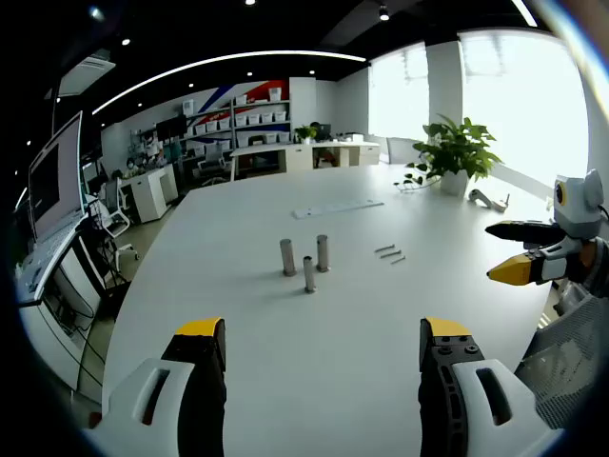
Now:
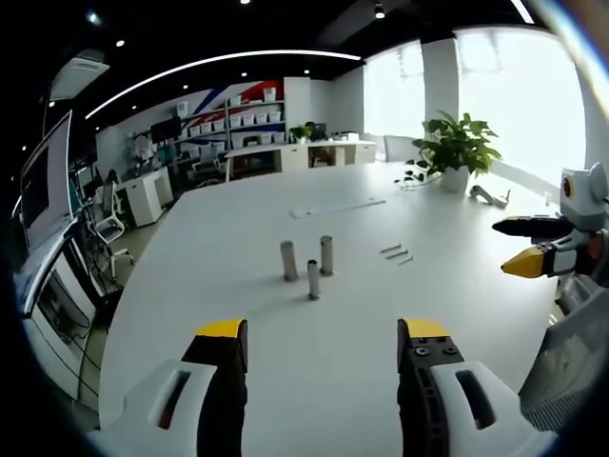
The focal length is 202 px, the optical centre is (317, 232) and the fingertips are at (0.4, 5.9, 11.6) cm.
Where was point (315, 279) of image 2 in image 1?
[310, 275]
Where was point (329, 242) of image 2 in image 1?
[325, 240]
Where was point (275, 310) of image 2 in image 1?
[272, 304]
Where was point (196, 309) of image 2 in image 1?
[197, 302]
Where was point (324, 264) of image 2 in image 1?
[320, 261]
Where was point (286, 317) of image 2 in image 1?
[283, 310]
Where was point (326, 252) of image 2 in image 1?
[322, 250]
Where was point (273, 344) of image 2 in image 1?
[269, 334]
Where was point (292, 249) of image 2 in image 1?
[290, 247]
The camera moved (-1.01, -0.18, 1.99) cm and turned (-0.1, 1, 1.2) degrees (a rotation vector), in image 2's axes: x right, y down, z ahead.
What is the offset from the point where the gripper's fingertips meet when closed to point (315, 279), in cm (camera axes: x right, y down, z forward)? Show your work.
Same point in image 1: (310, 275)
Lens distortion: small
Without the rotation = (310, 275) rotated by (0.1, -1, -1.2) degrees = (307, 275)
Disparity in x = 307 − 315 = -8 px, too small to triangulate
Estimated depth ≈ 26.8 cm
Right of the camera ≈ -0.2 cm
Down from the camera ≈ 6.4 cm
Offset = (right, down, depth) − fingertips = (-0.2, 6.4, 26.8) − (0.4, 5.9, 11.6) = (-0.6, 0.5, 15.2) cm
Is that point where the fingertips would close? no
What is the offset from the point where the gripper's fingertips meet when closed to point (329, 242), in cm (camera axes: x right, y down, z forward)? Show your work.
Same point in image 1: (325, 240)
Lens distortion: small
Without the rotation = (325, 240) rotated by (0.1, -1, -1.2) degrees = (322, 240)
Disparity in x = 322 − 329 = -7 px, too small to triangulate
Estimated depth ≈ 29.9 cm
Right of the camera = (x − centre x) × depth / focal length = (329 − 317) × 29.9 / 202 = 1.8 cm
Down from the camera = (y − centre y) × depth / focal length = (242 − 232) × 29.9 / 202 = 1.5 cm
Offset = (right, down, depth) − fingertips = (1.8, 1.5, 29.9) − (0.4, 5.9, 11.6) = (1.4, -4.4, 18.3) cm
Is that point where the fingertips would close? no
